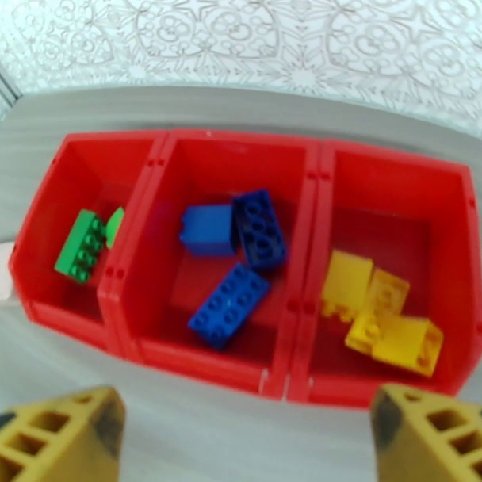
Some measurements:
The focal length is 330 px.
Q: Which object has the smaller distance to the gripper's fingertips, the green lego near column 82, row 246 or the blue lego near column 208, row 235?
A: blue lego
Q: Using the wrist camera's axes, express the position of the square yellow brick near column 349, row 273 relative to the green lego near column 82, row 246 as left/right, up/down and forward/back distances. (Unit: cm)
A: right: 22.5 / down: 1.8 / back: 4.7
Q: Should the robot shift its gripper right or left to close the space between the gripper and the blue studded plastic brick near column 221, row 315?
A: left
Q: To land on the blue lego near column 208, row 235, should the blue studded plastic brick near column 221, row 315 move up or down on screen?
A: up
